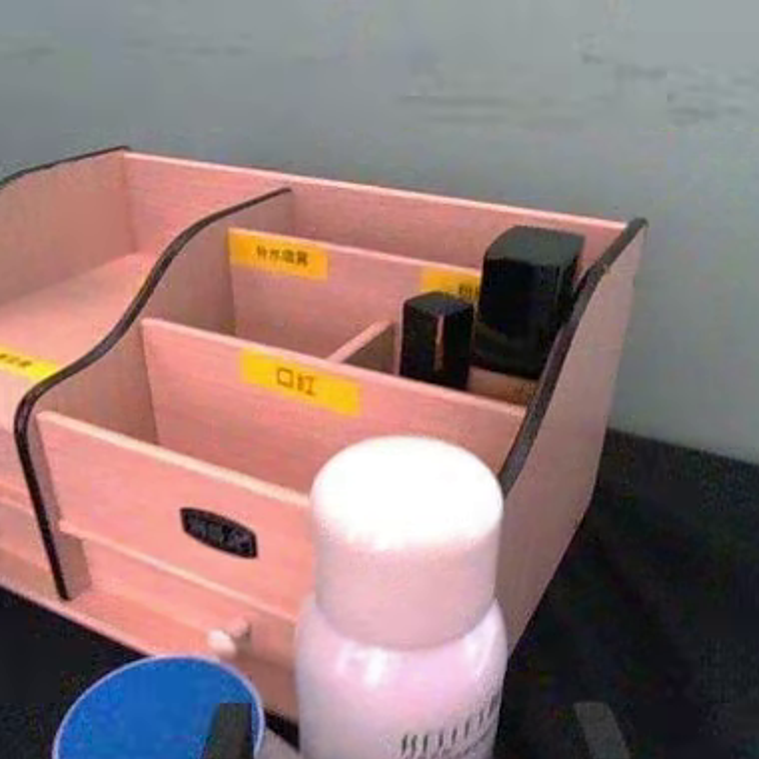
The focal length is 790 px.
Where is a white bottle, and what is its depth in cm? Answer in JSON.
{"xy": [400, 638], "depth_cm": 14.1}
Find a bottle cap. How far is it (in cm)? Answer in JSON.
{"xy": [408, 508], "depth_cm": 13.4}
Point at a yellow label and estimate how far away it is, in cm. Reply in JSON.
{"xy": [306, 384], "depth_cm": 28.0}
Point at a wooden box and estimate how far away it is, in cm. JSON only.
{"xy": [80, 374], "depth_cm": 28.6}
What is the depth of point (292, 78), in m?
0.447
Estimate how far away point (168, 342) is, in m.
0.303
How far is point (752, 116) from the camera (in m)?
0.356
